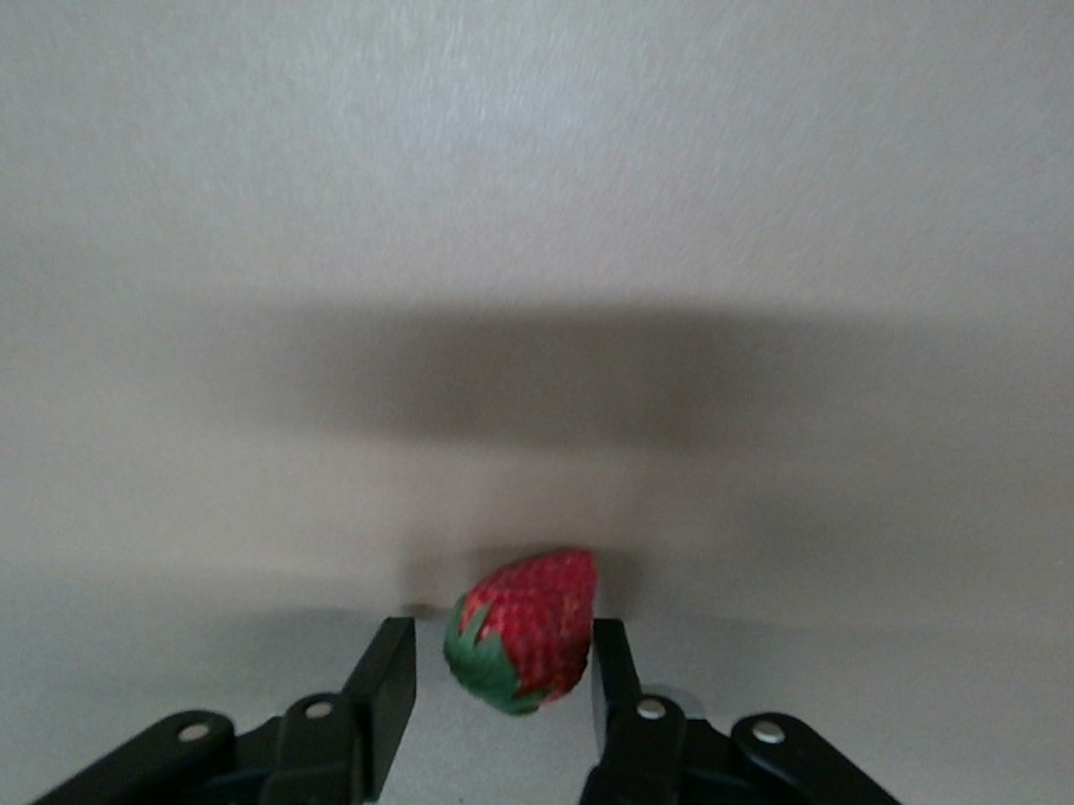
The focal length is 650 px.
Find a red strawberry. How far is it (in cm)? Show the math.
Pixel: (529, 626)
Edges: (509, 713), (527, 558)
Apparent size = sqrt((527 - 509)**2 + (713 - 558)**2) = 156 px
Actual size ~ 3.2 cm
Depth = focal length * actual size / apparent size = 650 * 3.2 / 156 = 13.3 cm
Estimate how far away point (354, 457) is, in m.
0.146
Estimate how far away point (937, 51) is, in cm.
12.2
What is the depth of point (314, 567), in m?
0.155
